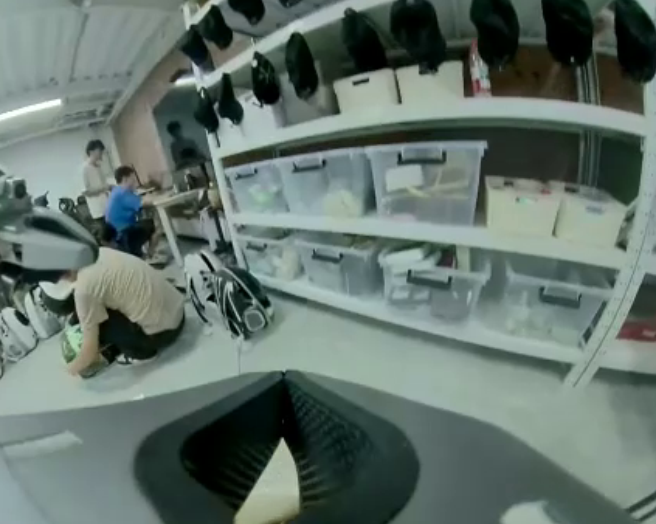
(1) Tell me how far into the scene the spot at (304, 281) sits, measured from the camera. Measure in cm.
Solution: 140.3
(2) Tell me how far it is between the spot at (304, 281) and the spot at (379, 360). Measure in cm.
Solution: 61.6
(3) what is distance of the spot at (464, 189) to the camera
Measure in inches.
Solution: 29.3
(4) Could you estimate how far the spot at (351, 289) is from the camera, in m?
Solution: 1.199
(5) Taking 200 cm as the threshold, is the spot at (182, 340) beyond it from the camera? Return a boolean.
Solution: False
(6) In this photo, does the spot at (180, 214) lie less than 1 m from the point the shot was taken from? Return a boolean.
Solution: False
